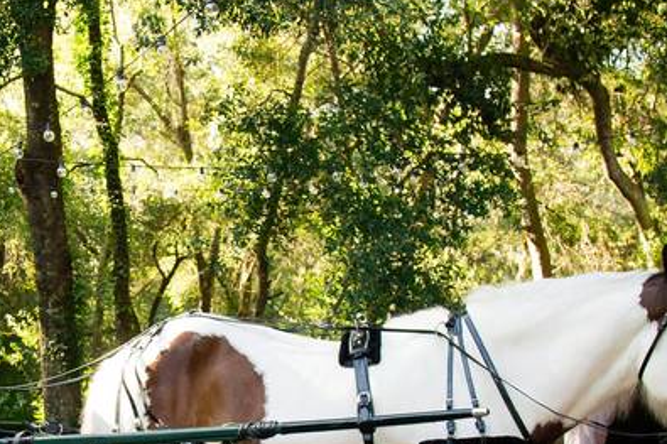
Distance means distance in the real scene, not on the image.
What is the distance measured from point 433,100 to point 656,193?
9.18 ft

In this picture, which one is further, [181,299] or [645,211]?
[181,299]

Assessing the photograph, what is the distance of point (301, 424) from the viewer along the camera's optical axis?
4.54 metres

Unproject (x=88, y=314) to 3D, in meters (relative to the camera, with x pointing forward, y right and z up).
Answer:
(23.58, -4.88, -1.85)

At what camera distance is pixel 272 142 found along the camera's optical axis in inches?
464

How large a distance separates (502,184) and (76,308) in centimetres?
984

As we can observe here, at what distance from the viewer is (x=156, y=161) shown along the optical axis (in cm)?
2146

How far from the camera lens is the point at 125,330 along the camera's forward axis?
18635 mm

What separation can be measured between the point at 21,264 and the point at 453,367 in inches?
724

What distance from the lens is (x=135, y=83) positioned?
21.2 meters

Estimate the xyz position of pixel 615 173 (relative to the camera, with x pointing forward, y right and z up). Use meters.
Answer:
(14.25, 3.17, 0.54)

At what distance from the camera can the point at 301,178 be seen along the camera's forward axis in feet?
38.1

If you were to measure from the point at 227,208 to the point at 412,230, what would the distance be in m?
2.58

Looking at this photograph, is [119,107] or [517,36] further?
[119,107]

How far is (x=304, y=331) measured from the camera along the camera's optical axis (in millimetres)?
6021

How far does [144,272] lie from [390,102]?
12.0 m

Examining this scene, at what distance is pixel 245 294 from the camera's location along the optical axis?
69.3 ft

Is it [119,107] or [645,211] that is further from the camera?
[119,107]

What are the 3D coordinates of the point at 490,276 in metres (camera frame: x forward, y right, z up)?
(21.94, 2.77, -0.98)

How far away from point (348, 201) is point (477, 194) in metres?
1.18

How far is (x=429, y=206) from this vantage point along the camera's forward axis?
11.3 metres
